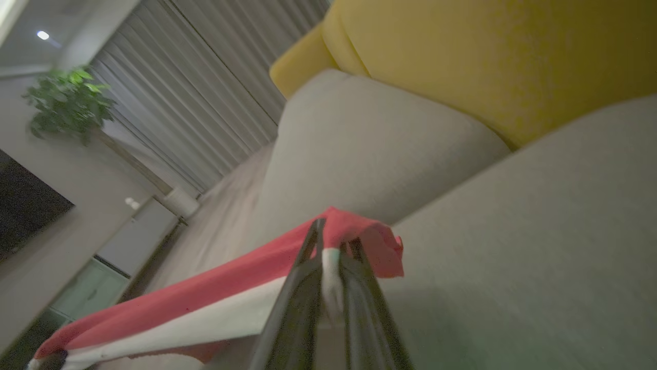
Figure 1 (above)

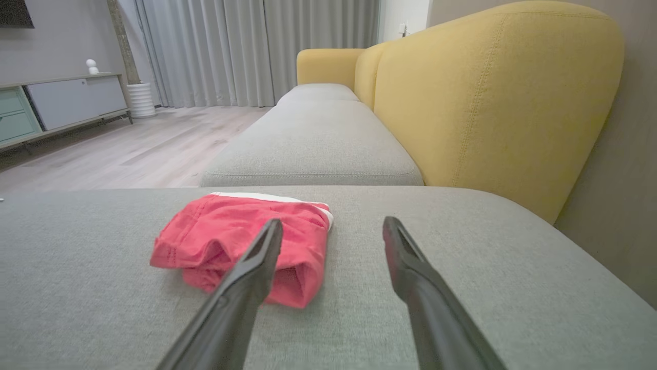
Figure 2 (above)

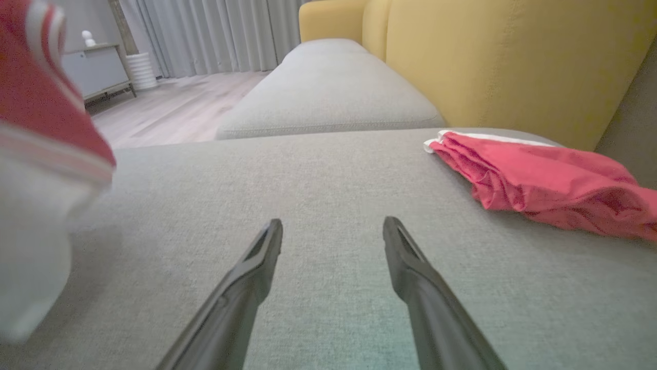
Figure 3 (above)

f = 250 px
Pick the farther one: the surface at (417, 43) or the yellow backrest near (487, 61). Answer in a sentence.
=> Ranking the surface at (417, 43) and the yellow backrest near (487, 61) by depth, the farther comes out as the surface at (417, 43).
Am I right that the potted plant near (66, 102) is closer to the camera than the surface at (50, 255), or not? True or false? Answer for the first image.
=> False
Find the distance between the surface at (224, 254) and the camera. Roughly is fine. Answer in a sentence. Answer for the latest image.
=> The camera sees the surface at (224, 254) at a depth of 19 centimeters.
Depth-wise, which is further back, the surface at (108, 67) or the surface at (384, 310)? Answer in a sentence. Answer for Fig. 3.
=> For the surface at (108, 67) versus the surface at (384, 310), the deeper object is the surface at (108, 67).
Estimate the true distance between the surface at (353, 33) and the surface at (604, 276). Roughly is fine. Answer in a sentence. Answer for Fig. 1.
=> The segment joining the surface at (353, 33) and the surface at (604, 276) has a length of 124 centimeters.
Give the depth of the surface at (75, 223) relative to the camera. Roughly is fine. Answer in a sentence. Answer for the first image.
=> The image puts the surface at (75, 223) at a depth of 218 centimeters.
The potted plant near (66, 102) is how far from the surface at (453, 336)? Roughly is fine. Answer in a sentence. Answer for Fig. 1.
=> The actual distance between the surface at (453, 336) and the potted plant near (66, 102) is close to 364 centimeters.
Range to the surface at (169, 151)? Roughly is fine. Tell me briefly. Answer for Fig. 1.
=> The surface at (169, 151) is at a depth of 351 centimeters.
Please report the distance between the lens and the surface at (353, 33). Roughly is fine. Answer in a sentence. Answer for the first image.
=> From the lens, the surface at (353, 33) is about 109 centimeters away.
